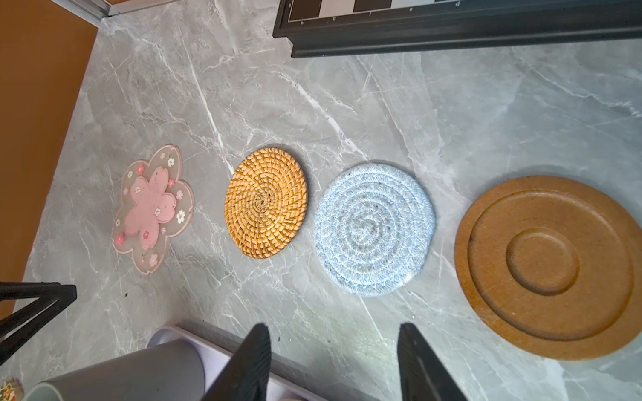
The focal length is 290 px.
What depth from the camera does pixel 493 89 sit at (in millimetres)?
221

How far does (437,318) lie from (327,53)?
25.5 cm

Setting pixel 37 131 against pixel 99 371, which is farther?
pixel 37 131

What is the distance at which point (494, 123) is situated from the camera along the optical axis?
218 mm

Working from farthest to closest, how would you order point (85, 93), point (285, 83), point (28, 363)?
point (85, 93)
point (28, 363)
point (285, 83)

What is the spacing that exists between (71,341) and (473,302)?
1.700ft

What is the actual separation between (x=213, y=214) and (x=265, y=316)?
4.91 inches

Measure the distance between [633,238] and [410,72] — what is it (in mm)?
190

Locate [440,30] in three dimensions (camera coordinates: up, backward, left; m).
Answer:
(0.135, -0.228, -0.101)

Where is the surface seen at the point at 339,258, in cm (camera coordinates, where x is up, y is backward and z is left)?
(-4.7, -25.8, -1.7)

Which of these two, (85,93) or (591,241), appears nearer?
(591,241)

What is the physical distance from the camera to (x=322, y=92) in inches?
11.61

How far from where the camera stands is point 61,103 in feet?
1.889

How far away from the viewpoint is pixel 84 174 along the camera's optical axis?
48.5 centimetres

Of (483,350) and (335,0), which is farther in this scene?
(335,0)

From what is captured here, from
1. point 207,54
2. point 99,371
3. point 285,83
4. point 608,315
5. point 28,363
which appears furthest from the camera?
point 28,363

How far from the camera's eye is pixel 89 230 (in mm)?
454

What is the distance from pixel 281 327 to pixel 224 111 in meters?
0.243

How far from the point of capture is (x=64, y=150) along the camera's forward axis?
1.727 ft

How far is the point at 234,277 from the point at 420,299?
189 mm

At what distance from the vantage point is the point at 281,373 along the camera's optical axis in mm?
277

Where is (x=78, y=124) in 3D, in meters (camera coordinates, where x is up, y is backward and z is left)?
(0.128, -0.520, 0.429)

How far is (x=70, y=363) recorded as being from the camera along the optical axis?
0.426 meters
